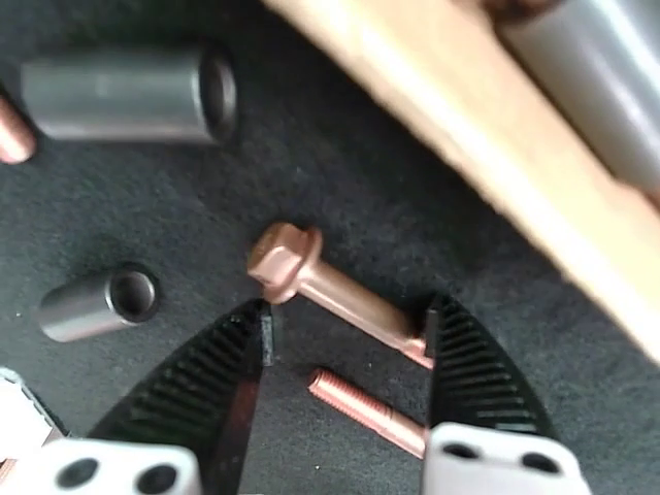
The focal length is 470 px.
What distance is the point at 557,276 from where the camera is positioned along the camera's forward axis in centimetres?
12.2

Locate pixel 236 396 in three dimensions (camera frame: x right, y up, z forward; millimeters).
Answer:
(-17, -32, 96)

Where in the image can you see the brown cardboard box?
(495, 134)

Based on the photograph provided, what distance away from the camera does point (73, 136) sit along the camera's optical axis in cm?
10.8

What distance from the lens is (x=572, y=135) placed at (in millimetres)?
80

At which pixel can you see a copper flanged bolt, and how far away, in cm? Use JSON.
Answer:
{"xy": [332, 295], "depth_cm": 12.7}

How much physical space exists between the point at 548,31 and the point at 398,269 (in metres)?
0.072

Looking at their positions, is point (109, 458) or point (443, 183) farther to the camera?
point (443, 183)

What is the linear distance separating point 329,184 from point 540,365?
0.085m

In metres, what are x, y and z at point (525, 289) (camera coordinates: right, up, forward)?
(0.054, -0.013, 0.126)

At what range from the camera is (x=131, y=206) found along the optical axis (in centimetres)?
13.7

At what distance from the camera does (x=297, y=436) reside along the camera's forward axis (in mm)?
201

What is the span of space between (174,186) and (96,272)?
4.5 centimetres

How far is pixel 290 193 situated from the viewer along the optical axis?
121mm

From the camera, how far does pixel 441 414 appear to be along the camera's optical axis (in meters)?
0.091

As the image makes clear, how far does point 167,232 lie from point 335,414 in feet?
0.322

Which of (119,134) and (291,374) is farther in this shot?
(291,374)

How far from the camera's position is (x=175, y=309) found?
16.0cm

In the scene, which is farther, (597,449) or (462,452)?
(597,449)
